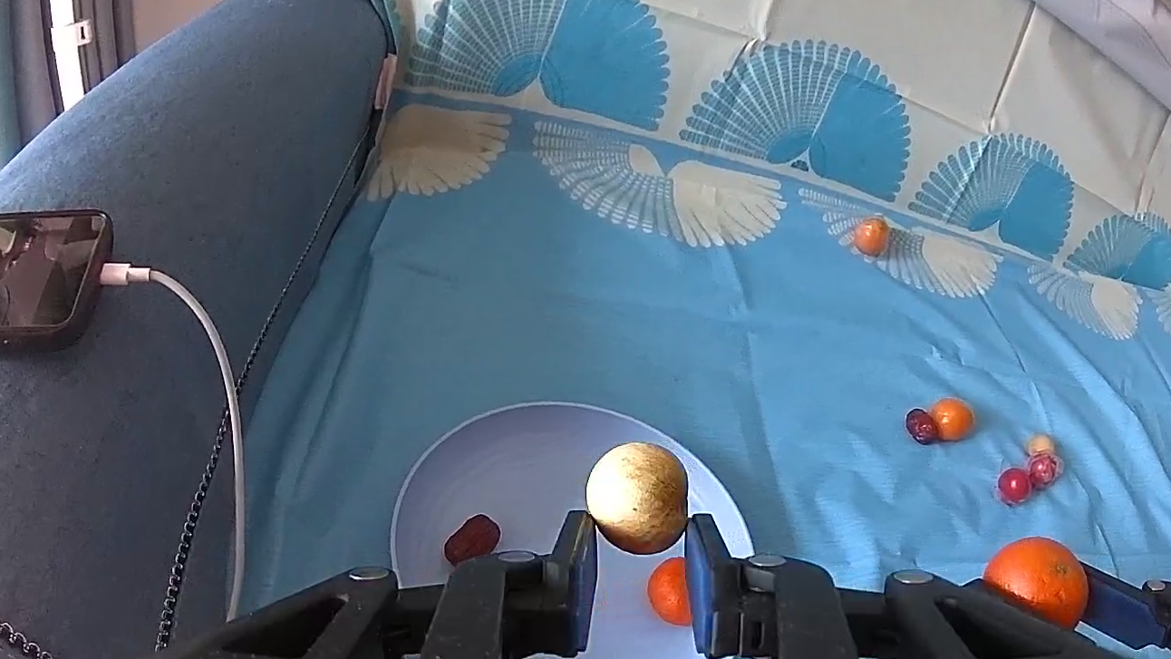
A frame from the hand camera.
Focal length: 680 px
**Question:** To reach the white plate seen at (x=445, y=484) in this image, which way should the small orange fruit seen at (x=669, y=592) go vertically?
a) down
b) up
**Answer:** b

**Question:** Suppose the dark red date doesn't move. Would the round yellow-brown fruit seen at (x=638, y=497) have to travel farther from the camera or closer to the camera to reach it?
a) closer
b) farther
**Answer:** b

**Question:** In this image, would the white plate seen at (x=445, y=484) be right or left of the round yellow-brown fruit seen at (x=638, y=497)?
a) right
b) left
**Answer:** b

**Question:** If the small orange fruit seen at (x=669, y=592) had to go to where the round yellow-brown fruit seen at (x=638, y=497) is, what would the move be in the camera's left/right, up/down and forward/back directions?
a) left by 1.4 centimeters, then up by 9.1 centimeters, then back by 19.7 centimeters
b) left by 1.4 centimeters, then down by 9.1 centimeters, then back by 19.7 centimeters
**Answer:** a

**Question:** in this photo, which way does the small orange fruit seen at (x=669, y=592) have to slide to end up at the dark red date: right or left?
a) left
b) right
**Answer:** a

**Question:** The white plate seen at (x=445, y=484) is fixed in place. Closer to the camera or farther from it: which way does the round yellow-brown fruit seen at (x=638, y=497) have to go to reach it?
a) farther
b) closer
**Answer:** a

